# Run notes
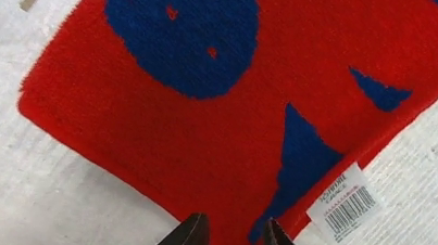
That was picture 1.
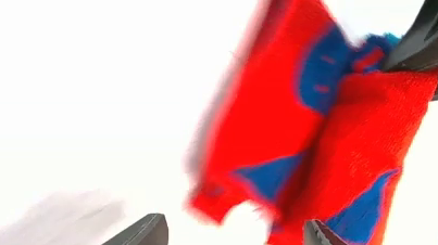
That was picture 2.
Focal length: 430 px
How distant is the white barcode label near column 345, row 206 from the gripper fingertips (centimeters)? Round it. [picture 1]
6 centimeters
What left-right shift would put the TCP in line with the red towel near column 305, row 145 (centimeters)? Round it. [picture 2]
Right: 3 centimeters
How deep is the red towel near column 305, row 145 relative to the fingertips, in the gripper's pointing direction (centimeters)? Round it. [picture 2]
8 centimeters
